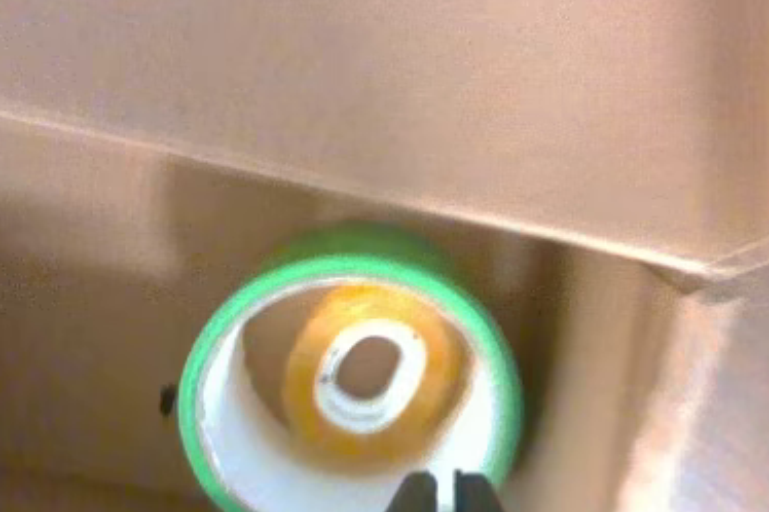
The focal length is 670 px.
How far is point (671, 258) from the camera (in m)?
0.131
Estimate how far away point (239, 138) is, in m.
0.117
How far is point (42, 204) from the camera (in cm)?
20.8
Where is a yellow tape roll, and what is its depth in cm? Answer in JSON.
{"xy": [360, 428], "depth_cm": 22.8}
